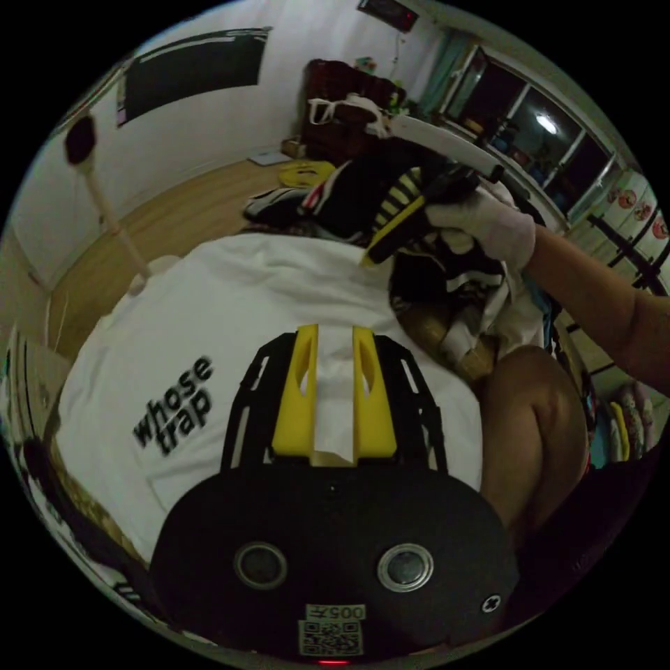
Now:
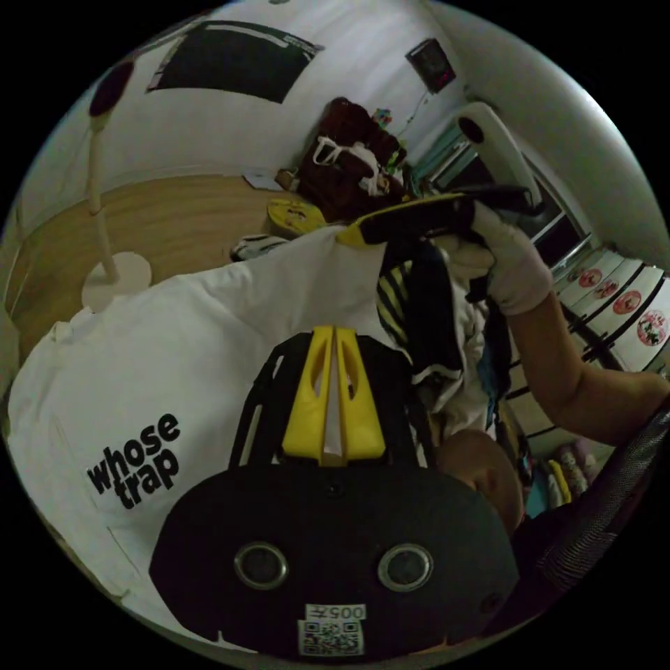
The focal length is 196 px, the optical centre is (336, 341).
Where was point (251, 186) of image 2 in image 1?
[260, 165]
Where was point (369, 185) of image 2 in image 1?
[377, 129]
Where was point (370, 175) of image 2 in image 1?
[374, 120]
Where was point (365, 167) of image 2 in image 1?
[366, 113]
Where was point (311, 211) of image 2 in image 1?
[322, 167]
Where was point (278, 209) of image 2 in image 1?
[288, 174]
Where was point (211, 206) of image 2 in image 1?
[226, 193]
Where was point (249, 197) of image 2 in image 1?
[259, 174]
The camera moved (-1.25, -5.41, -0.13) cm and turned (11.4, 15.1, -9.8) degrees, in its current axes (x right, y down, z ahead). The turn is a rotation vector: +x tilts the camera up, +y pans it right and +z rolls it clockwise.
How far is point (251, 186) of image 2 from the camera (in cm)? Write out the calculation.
Same point in image 1: (260, 165)
Lens distortion: too large to triangulate
Estimated depth: about 142.9 cm
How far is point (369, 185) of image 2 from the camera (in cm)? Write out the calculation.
Same point in image 1: (377, 129)
Lens distortion: too large to triangulate
Estimated depth: about 157.5 cm
